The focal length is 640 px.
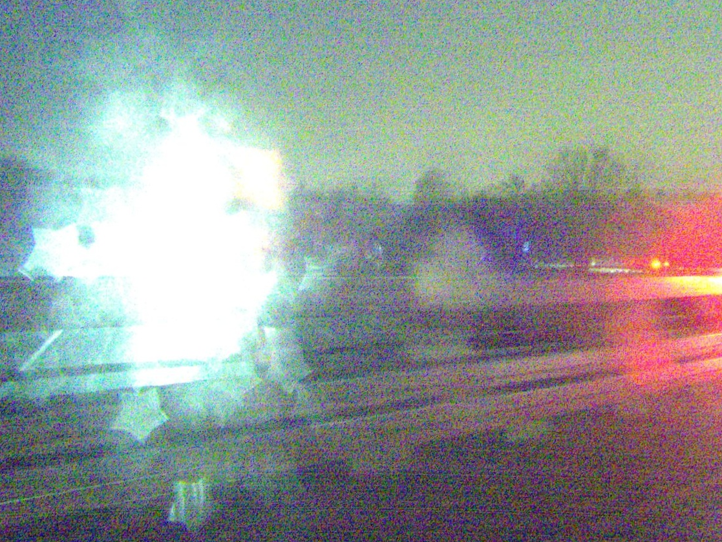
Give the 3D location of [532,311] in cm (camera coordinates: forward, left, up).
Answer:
(425, -111, -25)

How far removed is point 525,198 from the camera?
47.5m

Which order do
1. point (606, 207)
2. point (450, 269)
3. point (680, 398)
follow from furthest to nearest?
point (606, 207) → point (680, 398) → point (450, 269)

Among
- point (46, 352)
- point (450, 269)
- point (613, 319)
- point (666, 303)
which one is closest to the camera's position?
point (46, 352)

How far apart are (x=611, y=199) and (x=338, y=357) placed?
138 feet

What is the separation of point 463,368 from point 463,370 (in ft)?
0.37

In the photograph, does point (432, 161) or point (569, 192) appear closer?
point (432, 161)

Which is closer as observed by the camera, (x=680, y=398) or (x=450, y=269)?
(x=450, y=269)

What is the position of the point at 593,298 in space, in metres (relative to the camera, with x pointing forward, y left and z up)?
(4.69, -1.66, -0.19)

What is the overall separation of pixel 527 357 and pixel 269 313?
2.21 metres

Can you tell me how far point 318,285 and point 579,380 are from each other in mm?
1778

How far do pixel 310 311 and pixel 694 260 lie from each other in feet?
127

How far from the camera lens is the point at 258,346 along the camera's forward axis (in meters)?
3.04

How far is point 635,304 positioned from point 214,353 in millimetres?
3494

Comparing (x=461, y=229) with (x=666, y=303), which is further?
(x=666, y=303)

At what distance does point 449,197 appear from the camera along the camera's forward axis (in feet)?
11.4

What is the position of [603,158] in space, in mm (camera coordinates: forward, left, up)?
(42441, -15735, 7045)

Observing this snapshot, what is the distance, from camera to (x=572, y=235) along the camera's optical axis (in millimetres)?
45573

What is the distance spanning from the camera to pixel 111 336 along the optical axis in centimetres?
261

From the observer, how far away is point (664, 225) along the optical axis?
170 feet

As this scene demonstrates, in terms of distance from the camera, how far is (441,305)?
139 inches

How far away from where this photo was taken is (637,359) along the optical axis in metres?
4.64

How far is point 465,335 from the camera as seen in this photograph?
3839 mm
